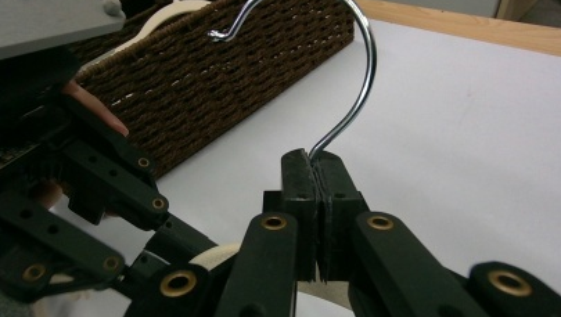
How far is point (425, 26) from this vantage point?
417 mm

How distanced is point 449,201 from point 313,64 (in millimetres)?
223

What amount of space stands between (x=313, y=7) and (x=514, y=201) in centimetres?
26.3

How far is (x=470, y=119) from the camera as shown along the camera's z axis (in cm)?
27.1

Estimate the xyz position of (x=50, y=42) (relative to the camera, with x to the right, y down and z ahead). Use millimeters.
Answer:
(-73, -37, 95)

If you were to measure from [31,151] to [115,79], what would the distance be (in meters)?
0.14

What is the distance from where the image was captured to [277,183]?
272 mm

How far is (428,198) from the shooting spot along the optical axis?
0.752 ft

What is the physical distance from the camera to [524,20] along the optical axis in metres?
1.34

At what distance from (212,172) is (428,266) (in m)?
0.26

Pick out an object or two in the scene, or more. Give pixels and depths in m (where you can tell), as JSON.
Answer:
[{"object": "hook", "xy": [367, 78]}, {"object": "basket", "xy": [232, 79], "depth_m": 0.302}]

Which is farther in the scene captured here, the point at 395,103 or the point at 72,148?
the point at 395,103

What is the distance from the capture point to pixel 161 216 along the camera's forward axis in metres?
0.14

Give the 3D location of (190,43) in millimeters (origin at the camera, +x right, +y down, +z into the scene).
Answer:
(-78, -99, 259)

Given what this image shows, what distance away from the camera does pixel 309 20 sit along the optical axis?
33.2cm

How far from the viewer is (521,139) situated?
24.6cm

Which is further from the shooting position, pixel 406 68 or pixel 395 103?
pixel 406 68

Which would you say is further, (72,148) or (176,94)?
(176,94)
